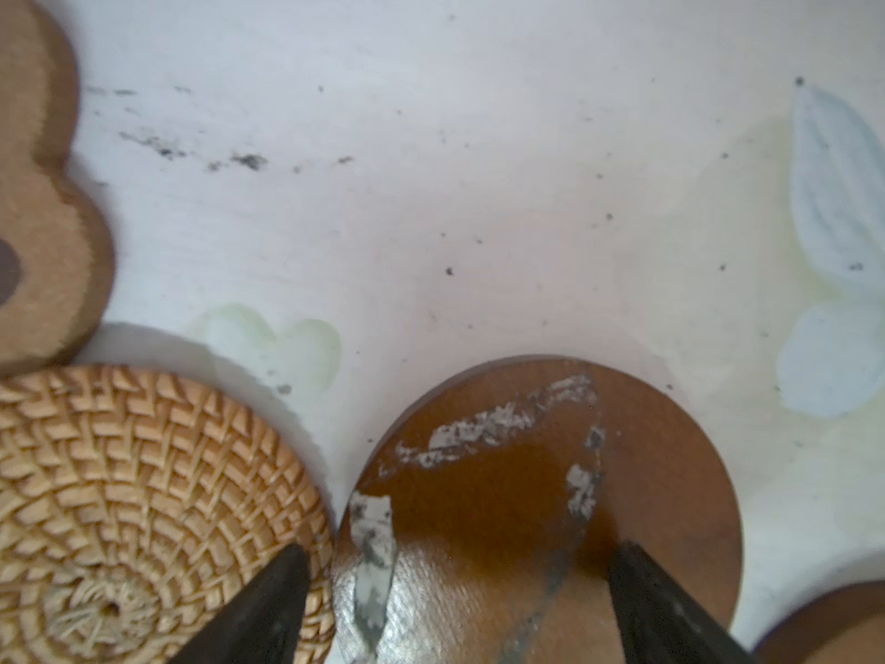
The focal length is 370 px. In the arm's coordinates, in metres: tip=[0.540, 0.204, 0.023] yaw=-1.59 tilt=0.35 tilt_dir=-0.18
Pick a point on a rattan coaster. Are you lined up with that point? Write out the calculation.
Rattan coaster: at (125, 494)
Where the gripper would land: (455, 564)
Offset right in the image ≈ -0.080 m
Offset up in the image ≈ 0.018 m
Image right, in the arm's axes = (cos(yaw), sin(yaw)) = (cos(-1.59), sin(-1.59)) = (-0.019, -1.000)
Image up, in the arm's axes = (-sin(yaw), cos(yaw)) = (1.000, -0.019)
Move = offset right × image right + offset up × image up = -0.080 × (-0.019, -1.000) + 0.018 × (1.000, -0.019) = (0.020, 0.080) m
Target = tip + move = (0.540, 0.204) + (0.020, 0.080) = (0.560, 0.284) m
Distance to move = √(0.020² + 0.080²) = 0.082 m
Lined up (within 0.02 m)? 0.082 ≥ 0.02, so no
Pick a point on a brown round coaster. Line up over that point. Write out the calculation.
Brown round coaster: at (545, 460)
Where the gripper would land: (455, 564)
Offset right in the image ≈ 0.024 m
Offset up in the image ≈ 0.024 m
Image right, in the arm's axes = (cos(yaw), sin(yaw)) = (cos(-1.59), sin(-1.59)) = (-0.019, -1.000)
Image up, in the arm's axes = (-sin(yaw), cos(yaw)) = (1.000, -0.019)
Move = offset right × image right + offset up × image up = 0.024 × (-0.019, -1.000) + 0.024 × (1.000, -0.019) = (0.024, -0.024) m
Target = tip + move = (0.540, 0.204) + (0.024, -0.024) = (0.564, 0.180) m
Distance to move = √(0.024² + (-0.024)²) = 0.034 m
Lined up to begin with (within 0.02 m)? 0.034 ≥ 0.02, so no
